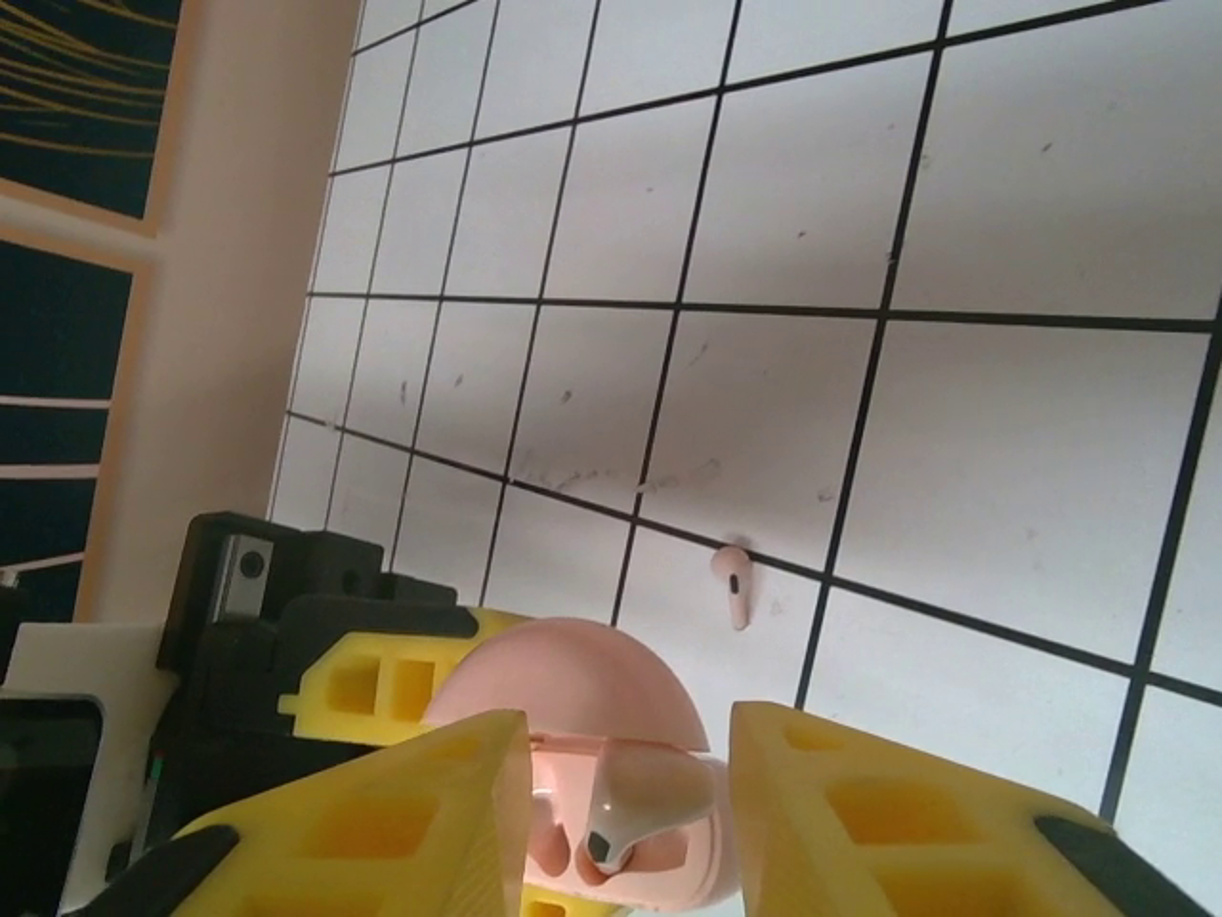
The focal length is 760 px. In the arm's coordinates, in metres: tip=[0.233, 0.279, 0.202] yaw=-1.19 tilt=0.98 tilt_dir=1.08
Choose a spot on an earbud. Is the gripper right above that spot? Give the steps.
Earbud: at (732, 564)
Where the gripper would land: (703, 732)
Offset right in the picture ≈ -0.109 m, after correcting for the viewing angle (in raw pixels, the point is right of the landing spot)
Offset up in the picture ≈ 0.042 m
Picture right, in the arm's axes = (cos(yaw), sin(yaw)) = (cos(-1.19), sin(-1.19)) = (0.372, -0.928)
Picture up, in the arm's axes = (-sin(yaw), cos(yaw)) = (0.928, 0.372)
Move = offset right × picture right + offset up × picture up = -0.109 × (0.372, -0.928) + 0.042 × (0.928, 0.372) = (-0.002, 0.117) m
Goal = tip + move = (0.233, 0.279) + (-0.002, 0.117) = (0.231, 0.396) m
Distance to move = √((-0.002)² + 0.117²) = 0.117 m
Lined up (within 0.02 m)? 0.117 ≥ 0.02, so no
